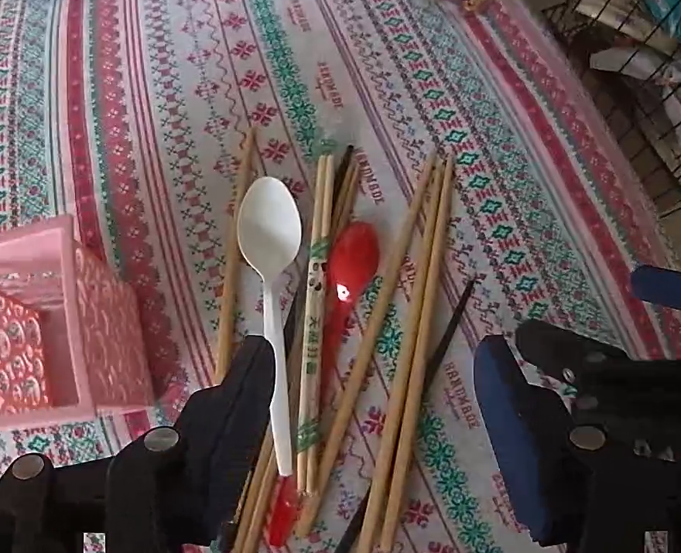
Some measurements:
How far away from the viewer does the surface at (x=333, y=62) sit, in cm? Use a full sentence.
In this image, the depth of the surface at (x=333, y=62) is roughly 31.2 cm.
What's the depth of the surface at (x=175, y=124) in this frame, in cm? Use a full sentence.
Relative to the camera, the surface at (x=175, y=124) sits at a depth of 28.8 cm.
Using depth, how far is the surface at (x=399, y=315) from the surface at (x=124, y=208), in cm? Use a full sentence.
The segment joining the surface at (x=399, y=315) and the surface at (x=124, y=208) has a length of 17.9 cm.
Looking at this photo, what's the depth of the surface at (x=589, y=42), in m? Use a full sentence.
Seen from the camera, the surface at (x=589, y=42) lies at a depth of 0.472 m.
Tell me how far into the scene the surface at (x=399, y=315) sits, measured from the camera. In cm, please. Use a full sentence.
From the lens, the surface at (x=399, y=315) is about 27.0 cm away.
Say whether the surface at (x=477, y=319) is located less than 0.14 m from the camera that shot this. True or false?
false
